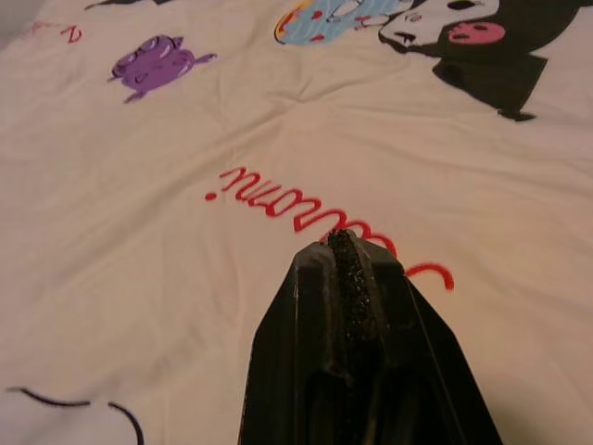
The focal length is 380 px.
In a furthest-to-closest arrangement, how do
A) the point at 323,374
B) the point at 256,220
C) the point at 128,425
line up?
the point at 256,220
the point at 128,425
the point at 323,374

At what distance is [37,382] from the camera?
163 millimetres

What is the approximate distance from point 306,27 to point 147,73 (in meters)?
0.161

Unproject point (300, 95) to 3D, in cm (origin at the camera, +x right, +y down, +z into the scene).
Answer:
(0.2, -9.3, 28.5)

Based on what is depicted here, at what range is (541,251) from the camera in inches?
6.07

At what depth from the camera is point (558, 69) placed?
226 millimetres

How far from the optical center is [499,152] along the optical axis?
0.195 metres

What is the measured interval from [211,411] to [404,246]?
10.4cm

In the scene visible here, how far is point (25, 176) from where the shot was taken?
0.293 metres

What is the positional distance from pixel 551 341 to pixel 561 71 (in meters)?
0.173

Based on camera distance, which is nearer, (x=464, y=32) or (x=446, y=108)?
(x=446, y=108)

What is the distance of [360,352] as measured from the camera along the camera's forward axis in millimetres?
63

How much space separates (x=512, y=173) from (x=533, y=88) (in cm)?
7.4

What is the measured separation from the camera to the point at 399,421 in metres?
0.061

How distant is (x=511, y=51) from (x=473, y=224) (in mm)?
154

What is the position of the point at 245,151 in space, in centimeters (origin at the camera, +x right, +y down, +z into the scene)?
(-3.5, -4.5, 25.2)

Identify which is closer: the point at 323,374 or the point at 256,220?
the point at 323,374

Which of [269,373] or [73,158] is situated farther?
[73,158]

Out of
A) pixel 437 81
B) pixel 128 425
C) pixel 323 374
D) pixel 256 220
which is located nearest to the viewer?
pixel 323 374

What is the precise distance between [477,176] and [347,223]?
6.9cm

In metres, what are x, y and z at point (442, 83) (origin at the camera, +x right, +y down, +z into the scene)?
(0.094, -0.088, 0.247)

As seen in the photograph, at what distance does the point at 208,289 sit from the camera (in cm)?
17.9

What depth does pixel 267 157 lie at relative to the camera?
9.51 inches
